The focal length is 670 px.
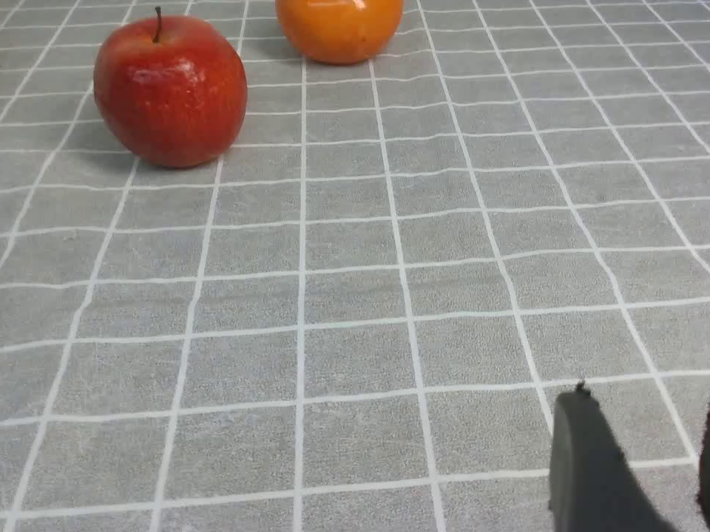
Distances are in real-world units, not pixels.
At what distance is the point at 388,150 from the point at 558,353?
0.575ft

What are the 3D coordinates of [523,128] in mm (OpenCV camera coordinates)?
(105, -86, 413)

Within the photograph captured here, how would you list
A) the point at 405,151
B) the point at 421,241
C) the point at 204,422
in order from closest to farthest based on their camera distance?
the point at 204,422, the point at 421,241, the point at 405,151

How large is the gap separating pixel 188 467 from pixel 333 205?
0.165 meters

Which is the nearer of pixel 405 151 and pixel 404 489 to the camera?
pixel 404 489

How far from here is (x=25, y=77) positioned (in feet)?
1.594

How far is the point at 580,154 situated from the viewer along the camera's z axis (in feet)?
1.274

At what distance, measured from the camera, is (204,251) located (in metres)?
0.336

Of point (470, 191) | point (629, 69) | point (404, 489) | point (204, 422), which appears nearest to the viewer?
point (404, 489)

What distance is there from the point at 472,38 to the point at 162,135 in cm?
26.7

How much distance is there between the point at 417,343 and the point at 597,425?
0.188 metres

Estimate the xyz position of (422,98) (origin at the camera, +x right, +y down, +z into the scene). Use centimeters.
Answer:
(4.5, -11.1, 44.6)

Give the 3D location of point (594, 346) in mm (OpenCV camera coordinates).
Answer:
(101, 34, 277)

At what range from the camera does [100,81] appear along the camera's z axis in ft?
1.181

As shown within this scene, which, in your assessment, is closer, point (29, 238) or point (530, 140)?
point (29, 238)

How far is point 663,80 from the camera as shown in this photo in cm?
45.3

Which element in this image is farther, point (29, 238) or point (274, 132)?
point (274, 132)

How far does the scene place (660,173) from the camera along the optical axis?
1.215 ft

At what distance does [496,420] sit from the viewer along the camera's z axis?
25.3 cm

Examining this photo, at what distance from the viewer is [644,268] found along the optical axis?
1.022 ft

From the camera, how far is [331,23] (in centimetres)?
45.2

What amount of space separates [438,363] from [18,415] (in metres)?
0.164

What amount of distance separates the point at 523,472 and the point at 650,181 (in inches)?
8.05
